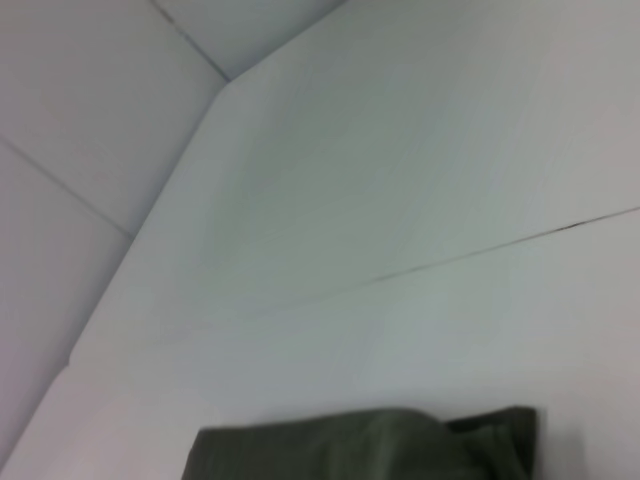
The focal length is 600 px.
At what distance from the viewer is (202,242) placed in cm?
75.6

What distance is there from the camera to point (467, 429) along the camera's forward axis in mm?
318

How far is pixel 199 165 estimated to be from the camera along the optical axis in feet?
3.171

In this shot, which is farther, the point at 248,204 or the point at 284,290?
the point at 248,204

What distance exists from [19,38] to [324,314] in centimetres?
70.6

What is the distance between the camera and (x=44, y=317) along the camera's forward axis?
85.2 centimetres

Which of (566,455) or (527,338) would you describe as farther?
(527,338)

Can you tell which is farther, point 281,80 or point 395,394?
point 281,80

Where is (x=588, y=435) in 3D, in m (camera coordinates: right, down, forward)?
(0.119, 0.088, 0.278)

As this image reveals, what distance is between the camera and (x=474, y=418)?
12.63 inches

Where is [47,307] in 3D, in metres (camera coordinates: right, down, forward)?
(-0.390, 0.091, 0.858)

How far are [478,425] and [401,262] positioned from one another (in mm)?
159

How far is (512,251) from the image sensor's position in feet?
1.249

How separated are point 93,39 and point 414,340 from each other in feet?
2.722

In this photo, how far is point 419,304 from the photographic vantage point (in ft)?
1.342

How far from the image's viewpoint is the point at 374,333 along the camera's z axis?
16.63 inches

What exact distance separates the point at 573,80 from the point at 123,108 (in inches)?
30.27
